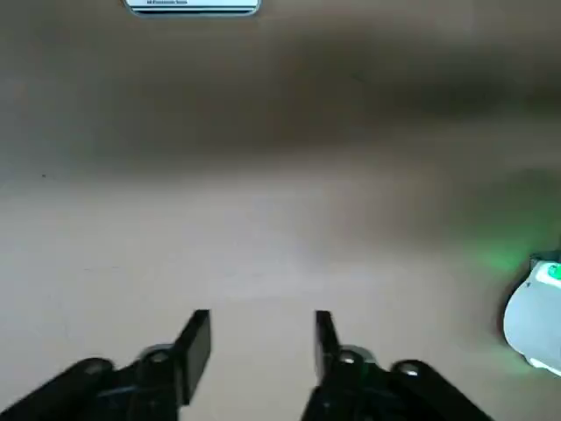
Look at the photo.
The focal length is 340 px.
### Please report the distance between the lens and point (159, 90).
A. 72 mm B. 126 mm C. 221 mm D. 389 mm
D. 389 mm

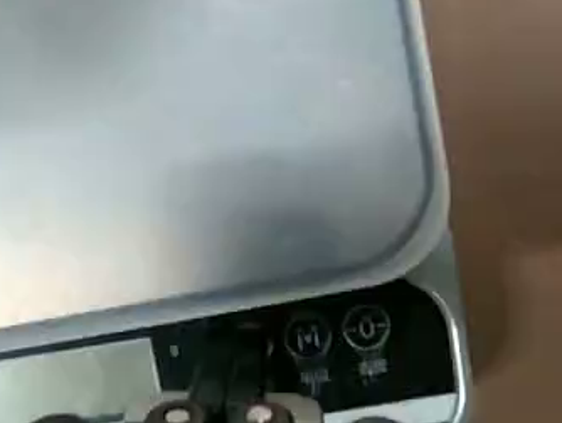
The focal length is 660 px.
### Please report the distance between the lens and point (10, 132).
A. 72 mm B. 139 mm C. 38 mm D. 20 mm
B. 139 mm

